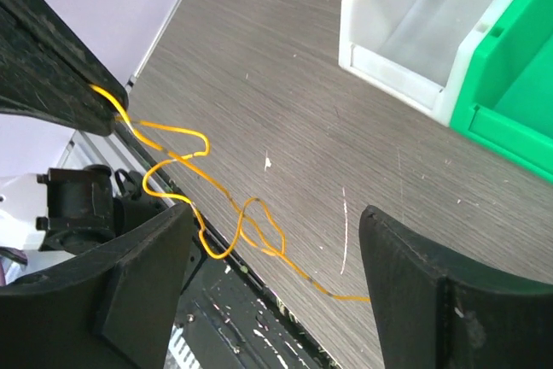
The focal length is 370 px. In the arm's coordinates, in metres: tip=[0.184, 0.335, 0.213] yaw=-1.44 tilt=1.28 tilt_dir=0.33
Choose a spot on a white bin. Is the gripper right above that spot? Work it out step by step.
White bin: pixel (424, 5)
Spot straight below the gripper: (409, 256)
Offset right in the picture ≈ 0.046 m
Offset up in the picture ≈ 0.229 m
Picture right, in the arm's axes = (cos(yaw), sin(yaw)) = (cos(-1.44), sin(-1.44)) = (0.130, -0.991)
Picture up, in the arm's axes = (-sin(yaw), cos(yaw)) = (0.991, 0.130)
Move = offset right × picture right + offset up × picture up = 0.046 × (0.130, -0.991) + 0.229 × (0.991, 0.130) = (0.233, -0.016) m
Goal = tip + move = (0.184, 0.335) + (0.233, -0.016) = (0.417, 0.319) m
Length of the move = √(0.233² + (-0.016)²) = 0.234 m
Lined up (within 0.02 m)? 0.234 ≥ 0.02, so no
